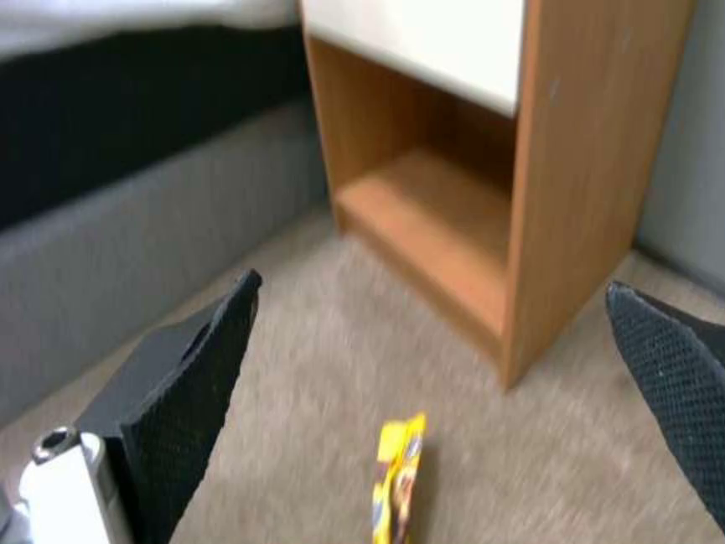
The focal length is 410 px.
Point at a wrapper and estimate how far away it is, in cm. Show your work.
Pixel: (399, 486)
Opposite edges: (375, 483), (413, 489)
Span in the image = sqrt((413 - 375)^2 + (489 - 483)^2) = 38 px
Actual span ≈ 3.8 cm
Depth = focal length * actual span / span in the image = 410 * 3.8 / 38 = 41.0 cm
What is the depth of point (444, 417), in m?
0.47
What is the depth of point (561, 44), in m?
0.30
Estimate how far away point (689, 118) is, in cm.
50.5
